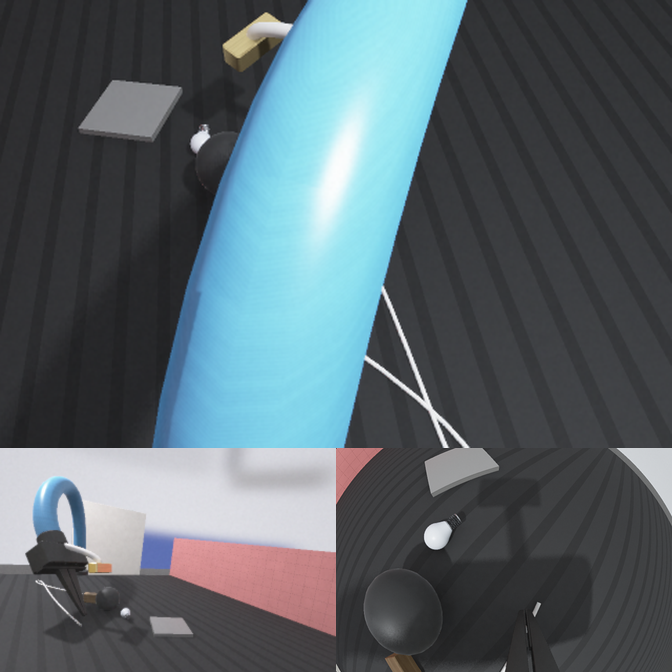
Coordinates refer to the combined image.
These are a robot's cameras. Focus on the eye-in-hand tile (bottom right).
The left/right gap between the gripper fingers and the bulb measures 2.7 inches to the left.
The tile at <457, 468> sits 7.3 inches from the gripper's fingertips.
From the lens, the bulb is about 3.8 inches away.
